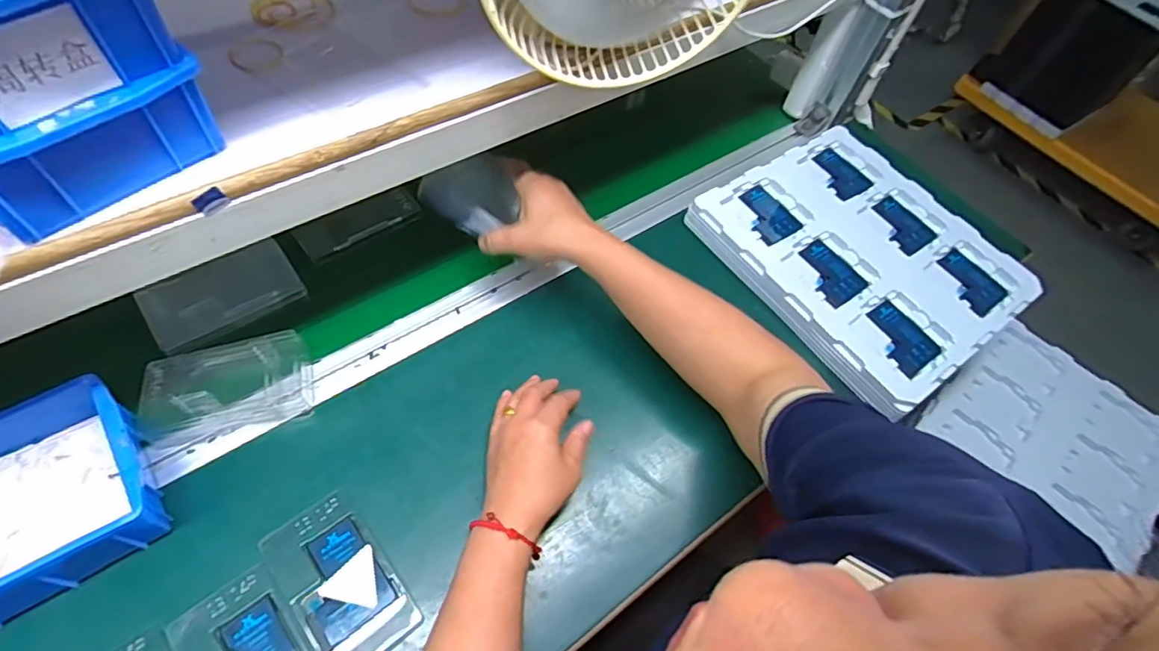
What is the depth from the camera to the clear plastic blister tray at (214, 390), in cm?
50.8
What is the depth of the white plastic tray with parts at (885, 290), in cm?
67.3
